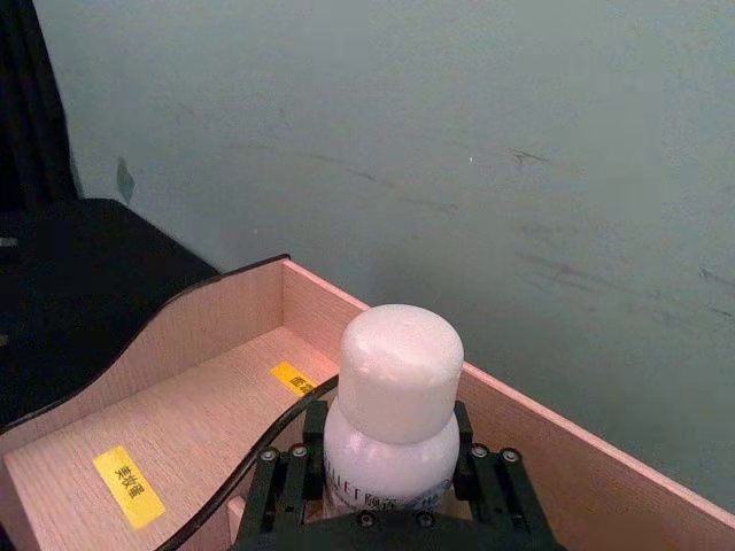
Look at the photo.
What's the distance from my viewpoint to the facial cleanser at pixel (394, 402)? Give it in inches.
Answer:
4.5
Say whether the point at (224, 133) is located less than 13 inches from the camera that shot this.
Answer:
no
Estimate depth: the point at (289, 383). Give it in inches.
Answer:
11.0
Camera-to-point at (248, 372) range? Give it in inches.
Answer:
11.3
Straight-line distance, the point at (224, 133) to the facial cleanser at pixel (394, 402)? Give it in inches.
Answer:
16.7
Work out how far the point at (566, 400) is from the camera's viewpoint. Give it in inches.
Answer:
11.7
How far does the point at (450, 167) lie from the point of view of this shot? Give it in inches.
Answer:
11.9
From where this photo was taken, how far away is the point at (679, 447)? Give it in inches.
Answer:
10.1
